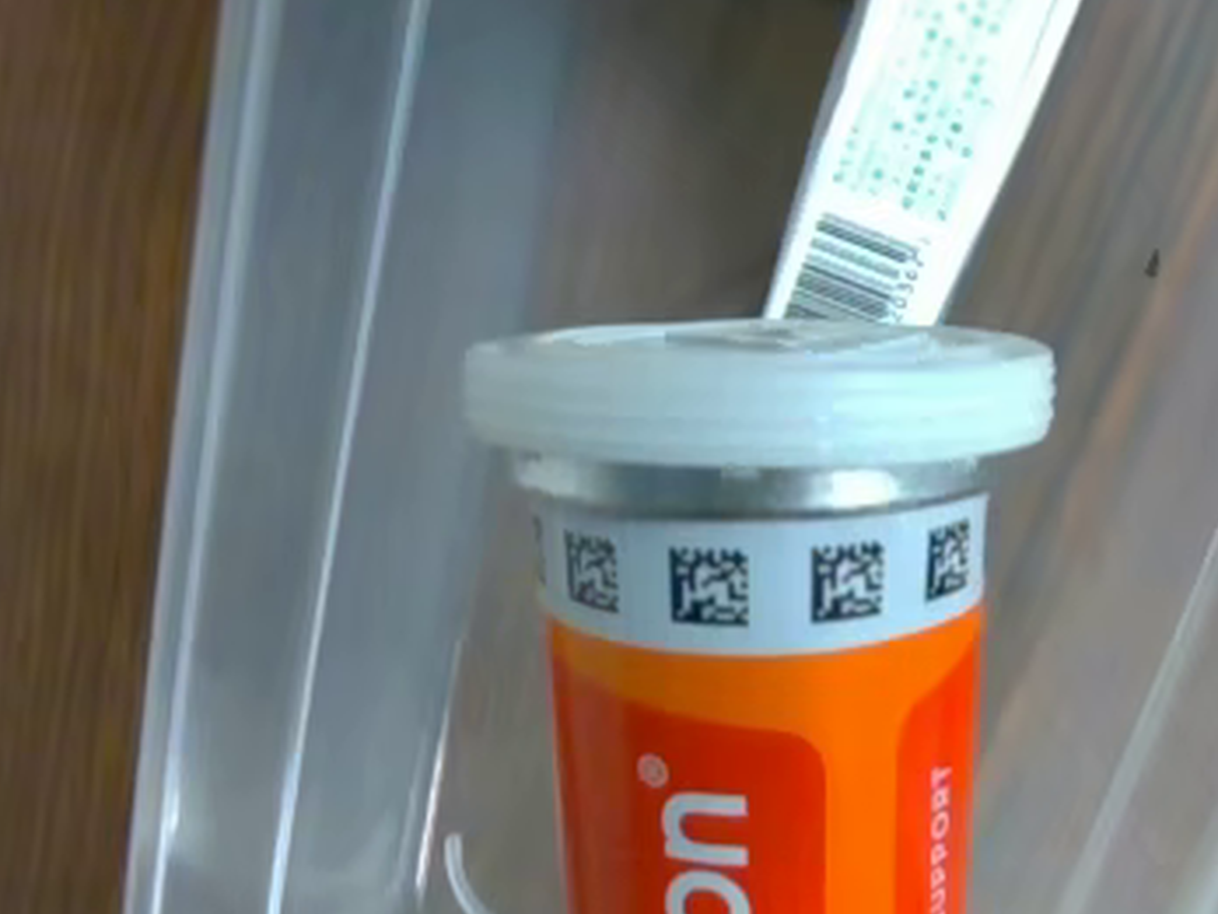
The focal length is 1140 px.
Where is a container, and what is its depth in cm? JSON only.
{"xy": [509, 138], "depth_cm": 21.7}
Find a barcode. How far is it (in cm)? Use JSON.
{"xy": [859, 271], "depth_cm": 16.6}
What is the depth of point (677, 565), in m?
0.064
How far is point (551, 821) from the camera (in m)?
0.258
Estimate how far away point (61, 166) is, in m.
0.225
